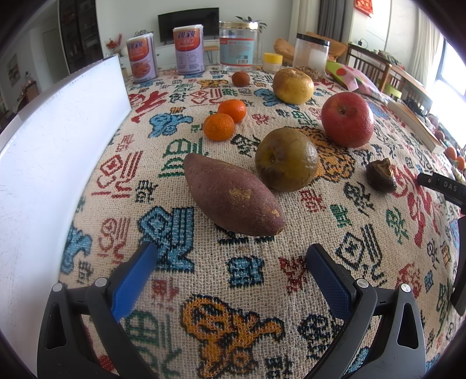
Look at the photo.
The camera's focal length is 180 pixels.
<question>If the two objects were actually the same size, which would look bigger in the image, the red apple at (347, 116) or the reddish-brown sweet potato?
1) the red apple
2) the reddish-brown sweet potato</question>
<answer>2) the reddish-brown sweet potato</answer>
<question>If this photo were mirrored by mistake, on which side of the red apple would the reddish-brown sweet potato appear, right or left?
1) left
2) right</question>
<answer>2) right</answer>
<question>Using clock directions with 12 straight ahead, is the red apple nearer 9 o'clock or 3 o'clock for someone in front of the camera facing it?
1) 3 o'clock
2) 9 o'clock</question>
<answer>2) 9 o'clock</answer>
<question>Suppose both were swapped for identical balls at the same spots. Which ball would appear larger, the reddish-brown sweet potato or the red apple?
1) the reddish-brown sweet potato
2) the red apple</question>
<answer>1) the reddish-brown sweet potato</answer>
